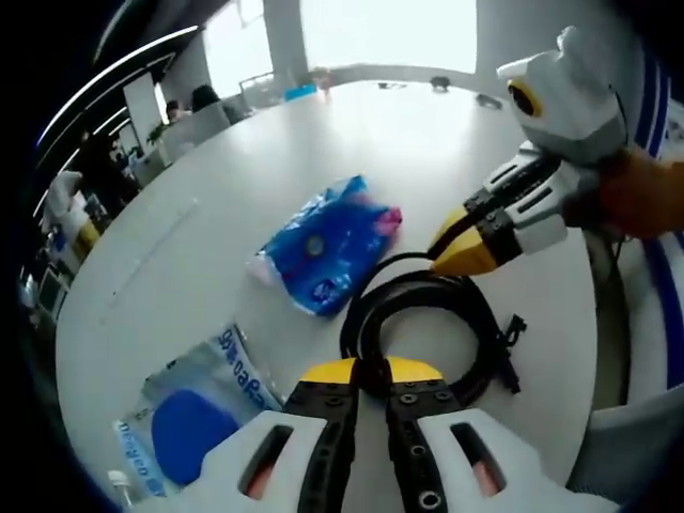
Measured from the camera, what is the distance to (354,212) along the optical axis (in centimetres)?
21.5

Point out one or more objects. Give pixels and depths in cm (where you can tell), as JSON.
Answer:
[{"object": "thin white strip", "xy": [150, 251]}, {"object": "coiled black cable", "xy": [470, 321]}, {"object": "blue tissue pack", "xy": [326, 241], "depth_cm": 19.8}]

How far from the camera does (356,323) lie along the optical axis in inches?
6.14

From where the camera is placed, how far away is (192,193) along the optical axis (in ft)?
1.139

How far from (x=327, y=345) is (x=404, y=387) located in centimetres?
8.9

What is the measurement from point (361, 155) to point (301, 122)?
343 mm

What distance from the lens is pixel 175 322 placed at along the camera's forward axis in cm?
17.1

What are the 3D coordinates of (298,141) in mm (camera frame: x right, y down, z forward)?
(-141, -263, 426)

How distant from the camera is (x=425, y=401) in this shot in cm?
6.8

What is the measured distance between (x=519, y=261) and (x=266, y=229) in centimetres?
27.7

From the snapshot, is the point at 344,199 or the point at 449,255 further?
the point at 344,199

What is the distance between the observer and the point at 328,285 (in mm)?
175

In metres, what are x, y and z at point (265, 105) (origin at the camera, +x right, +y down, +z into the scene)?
(-0.711, -1.140, 1.229)

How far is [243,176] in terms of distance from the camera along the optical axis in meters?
0.347

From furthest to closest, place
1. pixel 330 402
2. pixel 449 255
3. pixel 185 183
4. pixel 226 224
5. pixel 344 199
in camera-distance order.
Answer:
pixel 185 183 > pixel 226 224 > pixel 344 199 > pixel 449 255 > pixel 330 402

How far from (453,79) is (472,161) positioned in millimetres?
1855

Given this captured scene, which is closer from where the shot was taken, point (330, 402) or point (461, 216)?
point (330, 402)

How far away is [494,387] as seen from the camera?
12.3 centimetres
